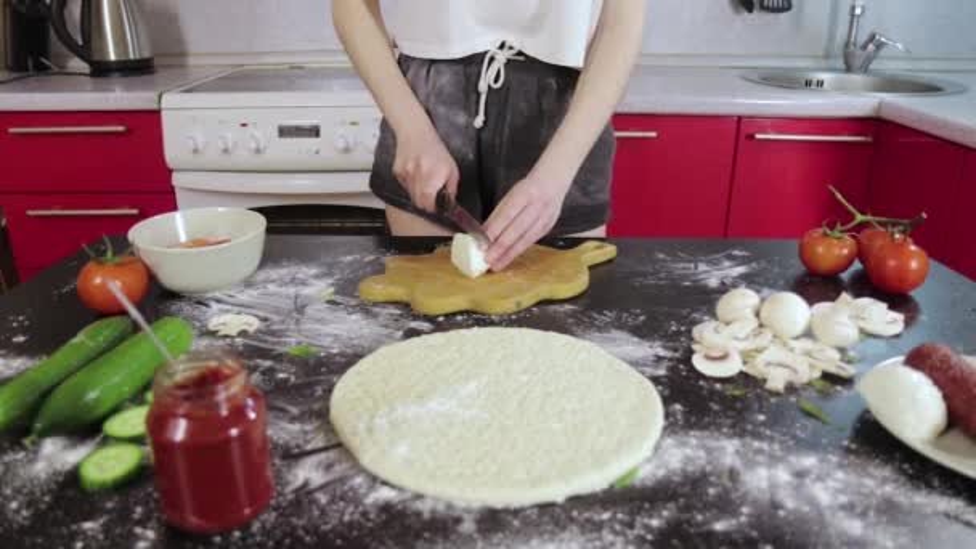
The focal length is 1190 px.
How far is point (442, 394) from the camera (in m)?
1.04
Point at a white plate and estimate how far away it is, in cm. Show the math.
Location: (944, 443)
Endpoints: (875, 366), (975, 477)
Size in the image = sqrt((975 - 875)^2 + (477 - 366)^2) = 149 px
Physical size ≈ 11.9 cm
Depth = focal length * physical size / size in the image = 1190 * 11.9 / 149 = 95.0 cm
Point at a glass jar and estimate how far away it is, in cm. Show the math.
Location: (209, 443)
Endpoints: (199, 353), (219, 532)
Size in the image = sqrt((219 - 199)^2 + (532 - 353)^2) = 180 px
Physical size ≈ 13.1 cm
Depth = focal length * physical size / size in the image = 1190 * 13.1 / 180 = 86.6 cm
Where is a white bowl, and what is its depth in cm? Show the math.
Location: (201, 259)
Endpoints: (135, 251), (264, 244)
Size in the image = sqrt((264 - 135)^2 + (251 - 244)^2) = 129 px
Physical size ≈ 13.9 cm
Depth = focal length * physical size / size in the image = 1190 * 13.9 / 129 = 128.2 cm
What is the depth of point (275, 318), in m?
1.21
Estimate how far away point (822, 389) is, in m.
1.06
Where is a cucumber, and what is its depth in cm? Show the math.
Location: (109, 379)
Endpoints: (32, 435), (188, 325)
Size in the image = sqrt((188 - 32)^2 + (435 - 325)^2) = 191 px
Physical size ≈ 16.1 cm
Depth = focal length * physical size / size in the image = 1190 * 16.1 / 191 = 100.3 cm
